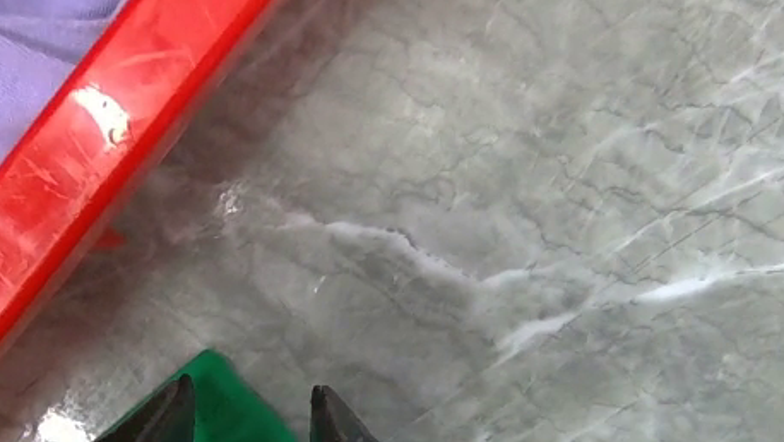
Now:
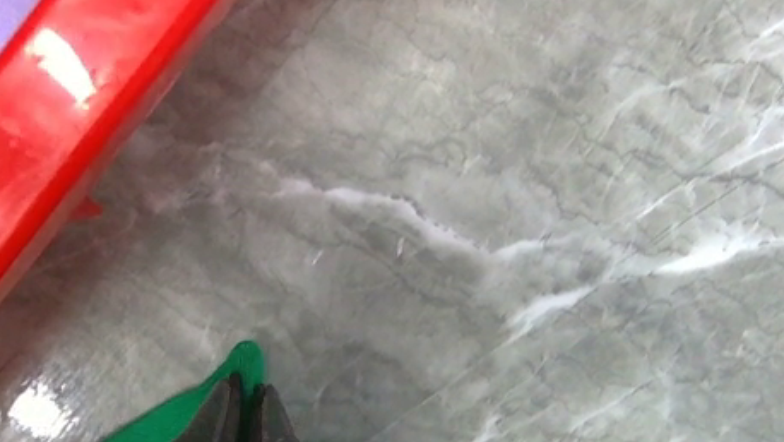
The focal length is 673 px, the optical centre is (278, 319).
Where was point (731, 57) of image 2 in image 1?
[702, 101]
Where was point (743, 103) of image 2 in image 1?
[715, 143]
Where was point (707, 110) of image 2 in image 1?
[681, 150]
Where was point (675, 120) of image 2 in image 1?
[651, 159]
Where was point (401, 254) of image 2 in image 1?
[396, 282]
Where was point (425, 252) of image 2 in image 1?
[418, 280]
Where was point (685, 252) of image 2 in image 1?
[664, 281]
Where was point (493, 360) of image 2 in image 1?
[483, 381]
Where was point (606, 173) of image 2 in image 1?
[587, 208]
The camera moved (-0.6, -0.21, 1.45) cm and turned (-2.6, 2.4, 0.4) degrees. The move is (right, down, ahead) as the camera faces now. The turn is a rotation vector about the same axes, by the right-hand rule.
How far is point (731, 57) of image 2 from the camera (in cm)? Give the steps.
Match in image 1: (702, 101)
Lens distortion: small
Corrected for the turn = (702, 101) rotated by (2.6, -2.4, -0.4) degrees = (668, 70)
Parallax in x = 668 - 731 = -63 px
Pixels from centre = 668 - 278 = 390 px
Depth = (focal length * move right - pixels from centre * move ahead) / parallax = (673 * (-0.6) - 390 * 1.45) / (-63) = (-403.8 - 565.5) / (-63) = -969.3 / (-63) = 15.4 cm
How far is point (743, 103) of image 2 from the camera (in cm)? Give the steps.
Match in image 1: (715, 143)
Lens distortion: too large to triangulate
Depth by eye ≈ 15.4 cm
